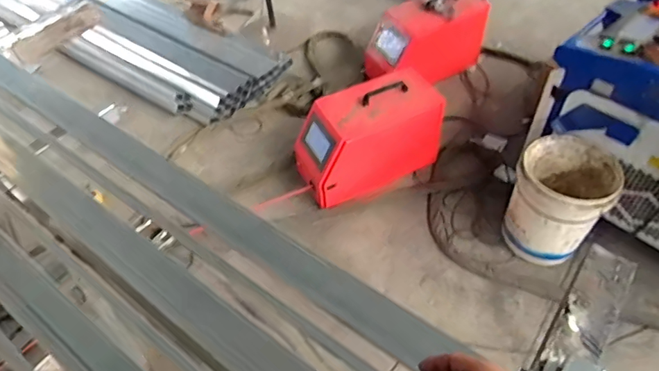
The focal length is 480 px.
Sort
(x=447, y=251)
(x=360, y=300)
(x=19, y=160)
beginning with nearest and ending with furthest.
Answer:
(x=360, y=300) < (x=19, y=160) < (x=447, y=251)

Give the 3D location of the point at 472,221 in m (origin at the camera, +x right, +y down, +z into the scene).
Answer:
(0.553, 0.139, 1.855)

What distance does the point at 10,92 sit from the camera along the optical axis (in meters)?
1.220

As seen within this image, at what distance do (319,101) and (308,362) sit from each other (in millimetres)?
1269

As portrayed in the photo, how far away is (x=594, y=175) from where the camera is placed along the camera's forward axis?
66.28 inches

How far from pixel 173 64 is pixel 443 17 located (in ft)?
4.416

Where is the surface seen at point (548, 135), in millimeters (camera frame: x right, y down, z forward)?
(761, -173, 1664)

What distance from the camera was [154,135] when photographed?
2.212m

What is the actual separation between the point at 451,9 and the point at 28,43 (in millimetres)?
1753

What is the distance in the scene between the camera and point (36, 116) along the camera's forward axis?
116.8 cm

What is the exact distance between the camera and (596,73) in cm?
155.6

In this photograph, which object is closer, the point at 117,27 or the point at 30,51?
the point at 30,51

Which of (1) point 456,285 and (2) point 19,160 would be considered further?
(1) point 456,285

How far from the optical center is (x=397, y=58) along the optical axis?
2.340 metres

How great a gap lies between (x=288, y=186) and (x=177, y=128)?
0.618 meters

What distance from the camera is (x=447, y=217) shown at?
1.862 metres

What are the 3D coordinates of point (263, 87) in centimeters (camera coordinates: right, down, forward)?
(-33.2, -49.2, 239.9)

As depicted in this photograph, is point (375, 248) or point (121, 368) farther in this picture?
point (375, 248)

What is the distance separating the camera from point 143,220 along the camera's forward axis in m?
0.932

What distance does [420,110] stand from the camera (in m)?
1.880

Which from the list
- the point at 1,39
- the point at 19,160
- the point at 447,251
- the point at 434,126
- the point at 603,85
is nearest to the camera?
the point at 19,160

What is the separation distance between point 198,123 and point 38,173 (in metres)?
1.239

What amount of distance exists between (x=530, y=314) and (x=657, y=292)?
0.462 m
